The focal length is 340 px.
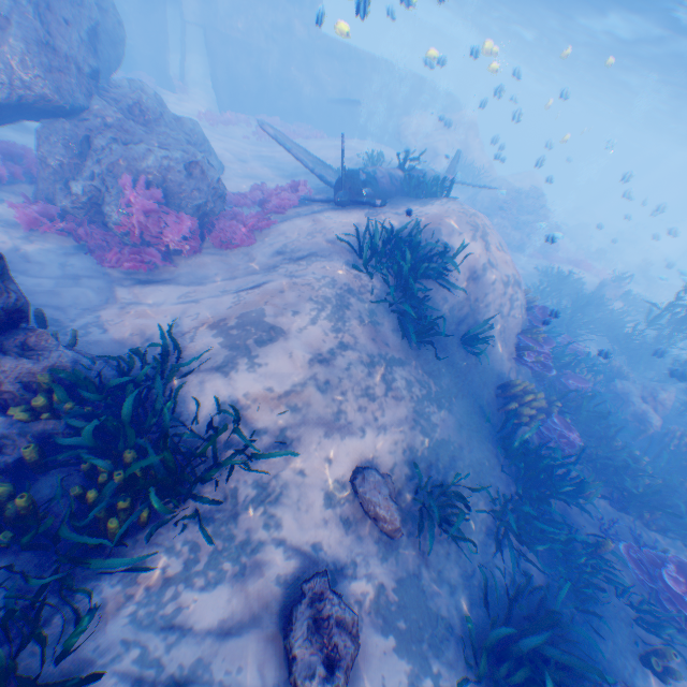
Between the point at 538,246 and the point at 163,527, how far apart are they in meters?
28.3

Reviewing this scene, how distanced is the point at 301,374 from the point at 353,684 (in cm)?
425

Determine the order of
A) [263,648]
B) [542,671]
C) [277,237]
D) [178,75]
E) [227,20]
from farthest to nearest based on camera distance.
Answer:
[178,75], [227,20], [277,237], [542,671], [263,648]

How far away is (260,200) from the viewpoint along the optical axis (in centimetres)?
1197

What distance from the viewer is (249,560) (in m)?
4.80

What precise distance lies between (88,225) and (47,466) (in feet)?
23.2

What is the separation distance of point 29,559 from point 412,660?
5097mm

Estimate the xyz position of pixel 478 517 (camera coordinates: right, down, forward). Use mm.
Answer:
(2679, 3469, 6832)

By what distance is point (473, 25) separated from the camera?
36.4 meters

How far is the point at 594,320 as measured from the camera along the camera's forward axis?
1619 centimetres

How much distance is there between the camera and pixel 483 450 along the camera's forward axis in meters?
7.82

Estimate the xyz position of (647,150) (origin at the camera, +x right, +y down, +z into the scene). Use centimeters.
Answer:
(5986, -3790, 6756)

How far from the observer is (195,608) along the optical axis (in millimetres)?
4199

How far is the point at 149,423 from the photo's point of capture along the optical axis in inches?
203

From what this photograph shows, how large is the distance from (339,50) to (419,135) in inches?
352

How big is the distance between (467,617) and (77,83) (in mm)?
15155

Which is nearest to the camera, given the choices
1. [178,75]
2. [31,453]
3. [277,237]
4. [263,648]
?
[263,648]

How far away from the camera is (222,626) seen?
416cm

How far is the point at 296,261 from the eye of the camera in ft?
27.8

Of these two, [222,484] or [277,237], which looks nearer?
[222,484]

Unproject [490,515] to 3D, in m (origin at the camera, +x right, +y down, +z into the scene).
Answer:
(2.98, 3.50, 6.98)

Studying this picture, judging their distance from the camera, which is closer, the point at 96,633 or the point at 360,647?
the point at 96,633

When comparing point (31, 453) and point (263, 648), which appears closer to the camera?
point (263, 648)
